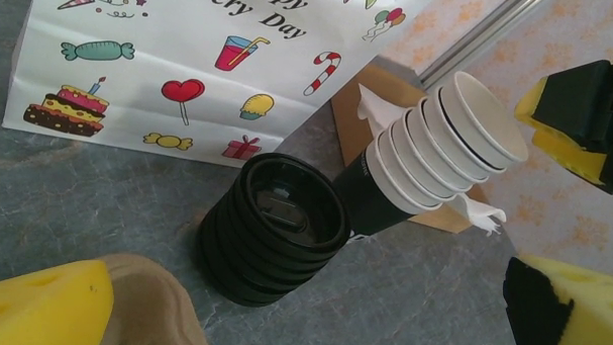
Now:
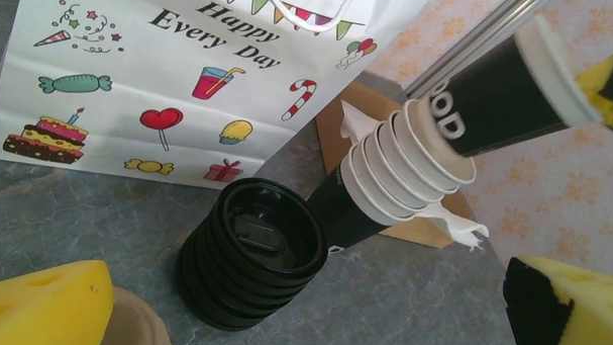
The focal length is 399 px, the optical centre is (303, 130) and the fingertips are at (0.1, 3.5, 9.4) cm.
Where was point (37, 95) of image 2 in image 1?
[59, 62]
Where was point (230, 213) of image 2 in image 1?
[253, 188]
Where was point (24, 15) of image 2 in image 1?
out of view
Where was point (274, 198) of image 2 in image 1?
[296, 175]
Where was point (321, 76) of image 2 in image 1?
[346, 48]
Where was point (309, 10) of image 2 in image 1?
out of view
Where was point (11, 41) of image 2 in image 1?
[34, 4]
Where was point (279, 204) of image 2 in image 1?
[301, 181]
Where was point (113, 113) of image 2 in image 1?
[135, 83]
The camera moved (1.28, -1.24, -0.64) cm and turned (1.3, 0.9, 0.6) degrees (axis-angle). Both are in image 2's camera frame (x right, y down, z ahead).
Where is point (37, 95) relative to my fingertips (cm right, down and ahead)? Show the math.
Match in image 1: (59, 62)
Lens distortion: small
With the camera's turn undone = (59, 62) rotated by (-1.3, -0.9, -0.6) degrees = (51, 73)
Disparity in y = 73 - 95 = -22 px
Pixels from centre = 73 - 130 = -57 px
Depth = (focal length * move down - pixels from centre * move ahead) / disparity = (399 * (-1.24) - (-57) * (-0.64)) / (-22) = (-494.76 - 36.48) / (-22) = -531.24 / (-22) = 24.1 cm
Right of the camera ~ -16.2 cm
Down from the camera ~ -2.1 cm
Offset = (right, down, depth) - fingertips = (-16.2, -2.1, 24.1) - (0.1, 3.5, 9.4) = (-16.3, -5.6, 14.7) cm
Between the fingers? no
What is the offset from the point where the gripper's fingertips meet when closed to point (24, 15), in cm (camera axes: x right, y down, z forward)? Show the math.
Match in image 1: out of view, so can't triangulate
Depth ~ 20.5 cm
Right of the camera ~ -14.5 cm
Down from the camera ~ -6.0 cm
Offset = (right, down, depth) - fingertips = (-14.5, -6.0, 20.5) - (0.1, 3.5, 9.4) = (-14.6, -9.5, 11.1) cm
Between the fingers? no
